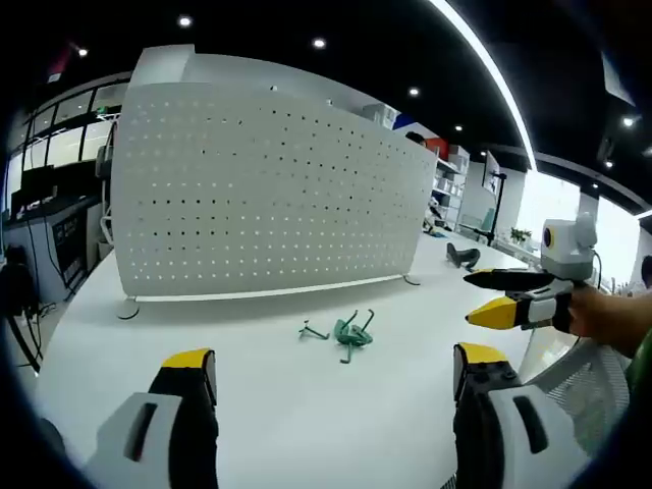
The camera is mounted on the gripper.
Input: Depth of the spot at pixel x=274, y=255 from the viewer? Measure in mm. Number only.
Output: 385
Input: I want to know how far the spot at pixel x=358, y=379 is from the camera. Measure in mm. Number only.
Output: 247
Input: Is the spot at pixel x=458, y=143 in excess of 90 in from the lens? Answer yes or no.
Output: Yes
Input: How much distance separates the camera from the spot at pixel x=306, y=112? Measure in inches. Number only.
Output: 12.3
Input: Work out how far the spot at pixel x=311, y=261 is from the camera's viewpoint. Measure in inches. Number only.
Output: 17.0
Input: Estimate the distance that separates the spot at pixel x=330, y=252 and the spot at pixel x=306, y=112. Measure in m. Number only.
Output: 0.277
